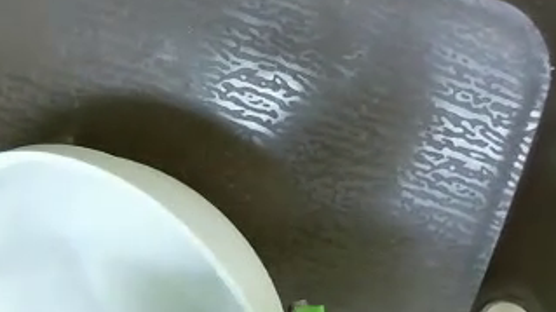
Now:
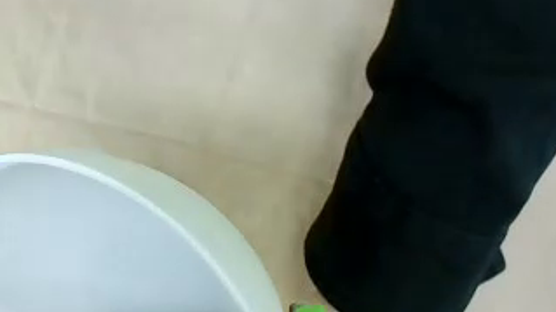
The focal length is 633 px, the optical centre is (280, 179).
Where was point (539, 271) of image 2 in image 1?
out of view
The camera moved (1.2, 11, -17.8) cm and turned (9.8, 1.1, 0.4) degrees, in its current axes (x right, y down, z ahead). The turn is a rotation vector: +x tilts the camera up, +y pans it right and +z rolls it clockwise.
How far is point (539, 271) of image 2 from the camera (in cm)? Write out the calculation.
Match in image 1: out of view, so can't triangulate
Depth ~ 36.5 cm
